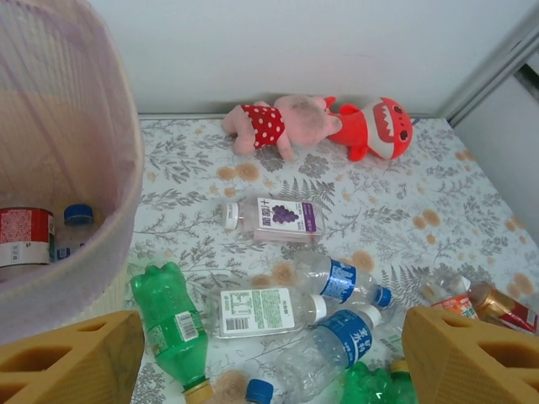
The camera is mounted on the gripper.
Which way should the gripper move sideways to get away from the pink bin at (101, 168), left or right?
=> right
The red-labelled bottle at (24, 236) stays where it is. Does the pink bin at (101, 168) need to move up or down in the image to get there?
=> down
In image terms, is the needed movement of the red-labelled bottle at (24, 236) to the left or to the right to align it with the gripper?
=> right
